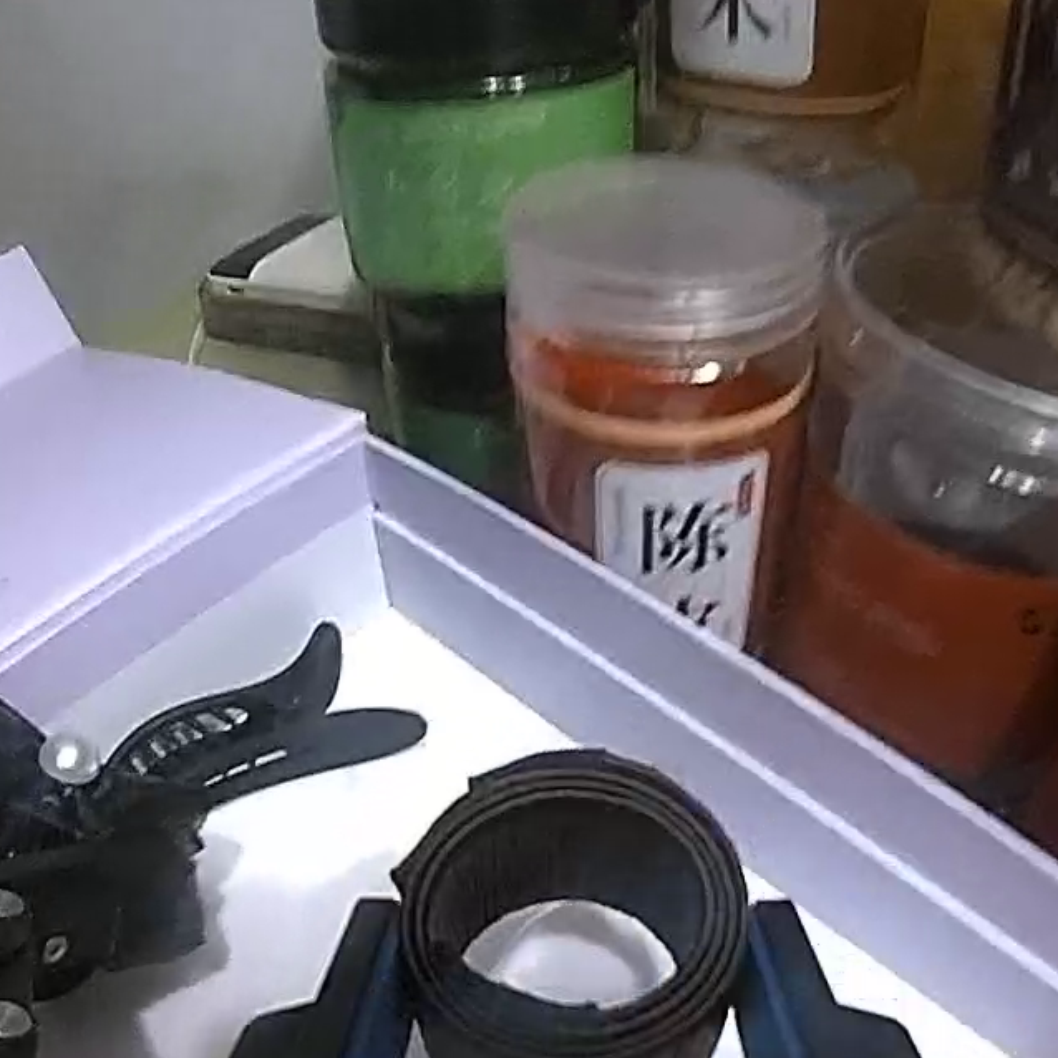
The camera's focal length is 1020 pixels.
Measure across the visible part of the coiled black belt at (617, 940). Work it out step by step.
True size ≈ 3.8 cm
Endpoints: (402, 958), (744, 930)
Apparent size = sqrt((744 - 402)^2 + (958 - 930)^2) = 343 px
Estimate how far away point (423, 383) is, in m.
0.246
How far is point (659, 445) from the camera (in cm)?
17.7
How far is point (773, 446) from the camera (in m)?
0.183
